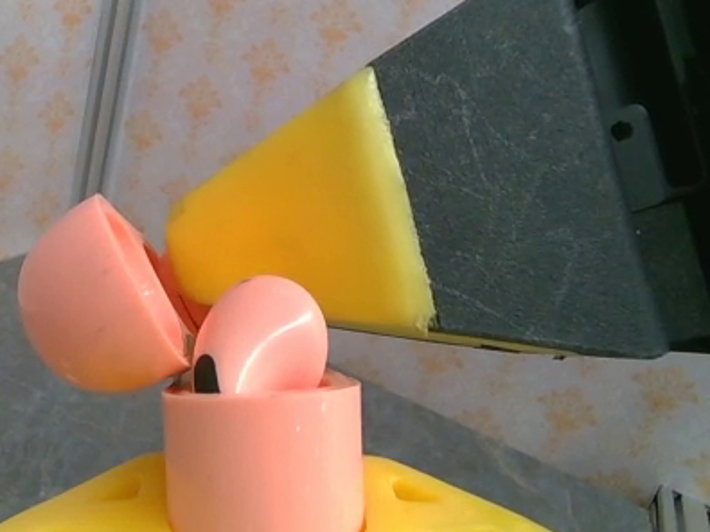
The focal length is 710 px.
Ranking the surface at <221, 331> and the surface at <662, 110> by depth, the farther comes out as the surface at <662, 110>.
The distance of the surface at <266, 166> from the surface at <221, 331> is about 3.4 cm.
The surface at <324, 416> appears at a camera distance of 6.7 cm.
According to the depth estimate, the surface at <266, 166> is 9.7 cm from the camera.
